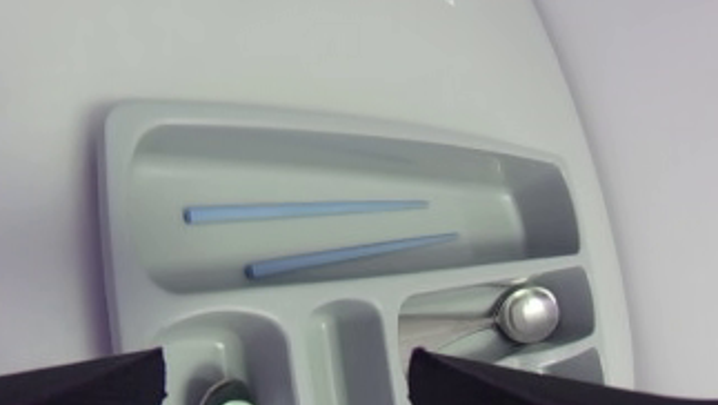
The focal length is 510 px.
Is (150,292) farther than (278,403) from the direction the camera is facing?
No

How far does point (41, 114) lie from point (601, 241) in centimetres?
59.4

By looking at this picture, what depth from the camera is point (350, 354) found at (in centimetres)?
24.0

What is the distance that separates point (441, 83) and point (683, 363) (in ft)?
1.61

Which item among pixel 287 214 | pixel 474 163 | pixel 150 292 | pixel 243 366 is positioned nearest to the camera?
pixel 150 292

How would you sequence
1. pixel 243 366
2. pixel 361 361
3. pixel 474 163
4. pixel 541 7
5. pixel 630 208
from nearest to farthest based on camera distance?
1. pixel 243 366
2. pixel 361 361
3. pixel 474 163
4. pixel 630 208
5. pixel 541 7

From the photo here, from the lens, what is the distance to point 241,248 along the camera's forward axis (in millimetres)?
243

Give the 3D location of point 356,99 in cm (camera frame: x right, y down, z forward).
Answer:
(-0.1, -7.0, 34.0)

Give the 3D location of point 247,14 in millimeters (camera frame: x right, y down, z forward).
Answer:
(-67, -119, 298)

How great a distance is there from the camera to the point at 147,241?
21.1 centimetres

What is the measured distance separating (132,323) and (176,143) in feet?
0.29

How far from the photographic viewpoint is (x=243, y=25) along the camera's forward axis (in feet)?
0.96

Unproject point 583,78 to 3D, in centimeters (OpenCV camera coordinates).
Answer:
(32.5, -17.7, 66.2)

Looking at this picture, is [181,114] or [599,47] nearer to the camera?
[181,114]

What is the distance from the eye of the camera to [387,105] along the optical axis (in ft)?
1.18

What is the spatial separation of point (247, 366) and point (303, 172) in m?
0.12

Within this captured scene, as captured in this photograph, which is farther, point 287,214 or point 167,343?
point 287,214

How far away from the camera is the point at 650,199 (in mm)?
595

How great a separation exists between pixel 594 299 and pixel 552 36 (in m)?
0.46

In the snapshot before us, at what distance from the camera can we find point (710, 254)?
531mm

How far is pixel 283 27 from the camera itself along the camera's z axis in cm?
31.6

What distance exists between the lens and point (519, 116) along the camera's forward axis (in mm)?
508

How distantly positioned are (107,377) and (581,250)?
1.245 feet
